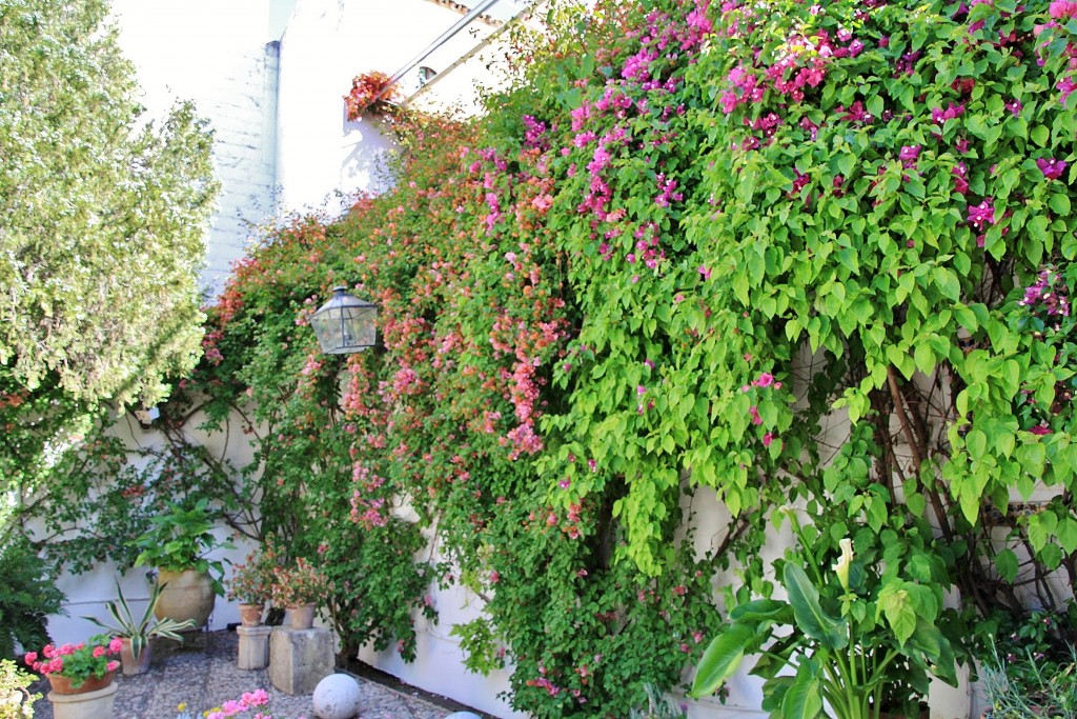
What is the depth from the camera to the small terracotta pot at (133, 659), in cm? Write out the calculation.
Opposite edges: (129, 638), (129, 676)
Actual size parallel to the image plane ≈ 26.8 cm
Size in the image = 676 - 638 = 38 px
Focal length ≈ 860 px
Distance from the camera = focal length * actual size / size in the image = 860 * 26.8 / 38 = 606.5 cm
